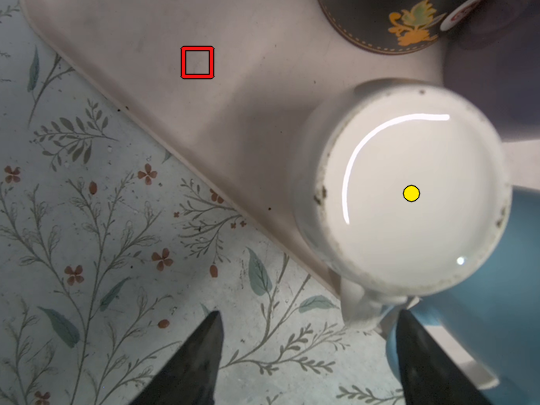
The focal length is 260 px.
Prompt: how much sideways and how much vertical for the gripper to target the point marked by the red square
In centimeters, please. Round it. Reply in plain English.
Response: The horizontal and vertical correction to target the point marked by the red square is 7 cm left and 7 cm up.

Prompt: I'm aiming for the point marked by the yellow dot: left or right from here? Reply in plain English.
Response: The side of the gripper that the point marked by the yellow dot is on is the right.

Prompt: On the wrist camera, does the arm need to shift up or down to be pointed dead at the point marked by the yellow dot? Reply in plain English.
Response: For the jaws to point directly at the point marked by the yellow dot, the camera frame direction is up.

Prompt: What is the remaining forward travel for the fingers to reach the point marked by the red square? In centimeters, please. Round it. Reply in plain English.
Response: In the pointing direction, the distance still to close between the jaws and the point marked by the red square is 12 cm.

